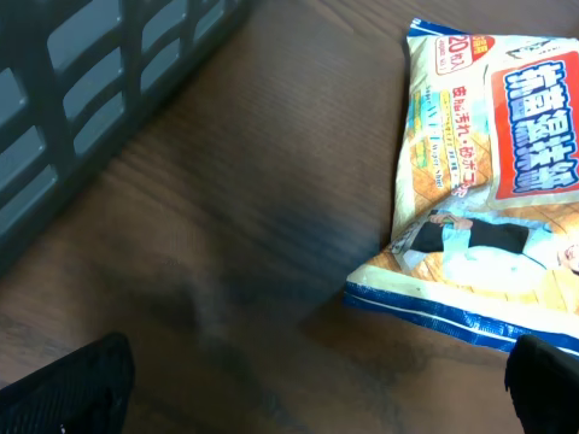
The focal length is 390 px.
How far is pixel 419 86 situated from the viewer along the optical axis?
0.23m

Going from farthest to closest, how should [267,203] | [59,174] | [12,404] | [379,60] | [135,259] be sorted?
1. [379,60]
2. [267,203]
3. [135,259]
4. [59,174]
5. [12,404]

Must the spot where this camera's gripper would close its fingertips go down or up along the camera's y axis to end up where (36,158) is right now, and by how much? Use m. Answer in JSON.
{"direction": "up", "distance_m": 0.053}

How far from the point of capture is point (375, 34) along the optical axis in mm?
276

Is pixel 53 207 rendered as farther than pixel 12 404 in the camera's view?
Yes

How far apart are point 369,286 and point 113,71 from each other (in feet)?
0.44

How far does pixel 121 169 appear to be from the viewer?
0.627ft

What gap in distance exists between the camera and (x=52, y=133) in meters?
0.13

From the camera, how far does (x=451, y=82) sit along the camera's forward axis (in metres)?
0.21

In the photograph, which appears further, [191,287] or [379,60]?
[379,60]

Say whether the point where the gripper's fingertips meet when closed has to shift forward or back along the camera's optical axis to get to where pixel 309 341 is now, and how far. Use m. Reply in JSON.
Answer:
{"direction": "forward", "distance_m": 0.086}

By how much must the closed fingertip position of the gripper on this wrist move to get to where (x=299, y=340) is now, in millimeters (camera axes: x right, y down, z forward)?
(-1, 23, 85)

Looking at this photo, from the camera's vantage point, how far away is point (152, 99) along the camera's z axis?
7.65 inches

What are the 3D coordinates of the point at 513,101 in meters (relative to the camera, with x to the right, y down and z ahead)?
(0.112, -0.058, 0.187)

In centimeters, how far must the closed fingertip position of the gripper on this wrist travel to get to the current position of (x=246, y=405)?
8.6

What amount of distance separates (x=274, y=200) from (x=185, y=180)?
4.5cm

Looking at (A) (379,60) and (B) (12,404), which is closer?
(B) (12,404)

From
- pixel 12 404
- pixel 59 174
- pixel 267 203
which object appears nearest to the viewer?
pixel 12 404

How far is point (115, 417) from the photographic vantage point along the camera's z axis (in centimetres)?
9.4

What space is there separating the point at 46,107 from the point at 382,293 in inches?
5.59

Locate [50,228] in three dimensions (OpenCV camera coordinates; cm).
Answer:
(-10.1, 0.5, 17.3)

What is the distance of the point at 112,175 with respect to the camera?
0.19m

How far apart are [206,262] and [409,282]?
0.302 ft

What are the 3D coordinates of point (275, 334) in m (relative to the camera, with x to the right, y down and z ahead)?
(-0.006, 0.053, 0.179)

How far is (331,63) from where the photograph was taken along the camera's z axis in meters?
0.25

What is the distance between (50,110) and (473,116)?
18.5 cm

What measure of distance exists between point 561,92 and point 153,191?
19.9 cm
